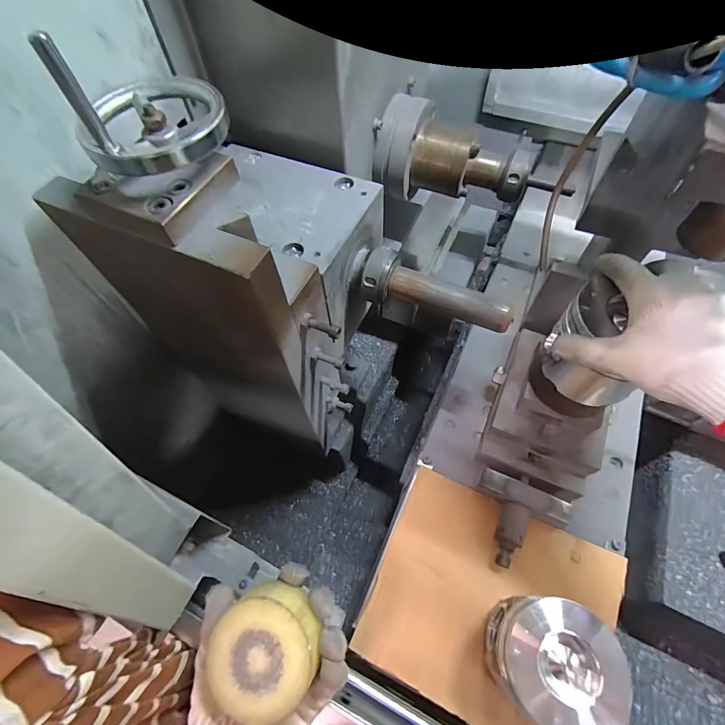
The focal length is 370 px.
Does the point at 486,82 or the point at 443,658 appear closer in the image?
the point at 443,658

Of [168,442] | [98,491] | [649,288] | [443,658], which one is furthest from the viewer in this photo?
[168,442]

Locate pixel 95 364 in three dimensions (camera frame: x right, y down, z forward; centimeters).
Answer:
(-29.5, 0.2, 41.3)

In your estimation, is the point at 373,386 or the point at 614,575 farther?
the point at 373,386

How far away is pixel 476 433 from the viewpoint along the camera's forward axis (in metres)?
0.49

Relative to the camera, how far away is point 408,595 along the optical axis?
1.279 ft

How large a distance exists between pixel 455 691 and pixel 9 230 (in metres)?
0.57

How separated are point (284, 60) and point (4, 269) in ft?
1.13

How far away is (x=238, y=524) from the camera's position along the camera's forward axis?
70.2 cm

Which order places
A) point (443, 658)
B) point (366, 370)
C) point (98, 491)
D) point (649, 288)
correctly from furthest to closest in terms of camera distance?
point (366, 370) → point (443, 658) → point (649, 288) → point (98, 491)

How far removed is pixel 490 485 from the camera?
42.5cm

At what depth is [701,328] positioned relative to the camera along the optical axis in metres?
0.25

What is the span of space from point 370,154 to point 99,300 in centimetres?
36.3

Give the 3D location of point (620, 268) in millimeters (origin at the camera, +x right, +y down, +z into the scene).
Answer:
(219, -80, 317)

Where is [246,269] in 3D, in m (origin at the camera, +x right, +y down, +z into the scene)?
(-0.075, -0.060, 0.241)

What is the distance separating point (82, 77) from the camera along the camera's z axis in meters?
0.30

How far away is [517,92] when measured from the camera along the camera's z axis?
2.415 feet

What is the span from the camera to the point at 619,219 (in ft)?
1.23

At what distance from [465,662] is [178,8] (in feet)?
2.28

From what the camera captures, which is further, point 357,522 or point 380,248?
point 357,522

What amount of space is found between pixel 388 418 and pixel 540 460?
0.46 m

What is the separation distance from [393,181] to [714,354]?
1.307 feet

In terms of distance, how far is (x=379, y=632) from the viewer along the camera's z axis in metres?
0.38
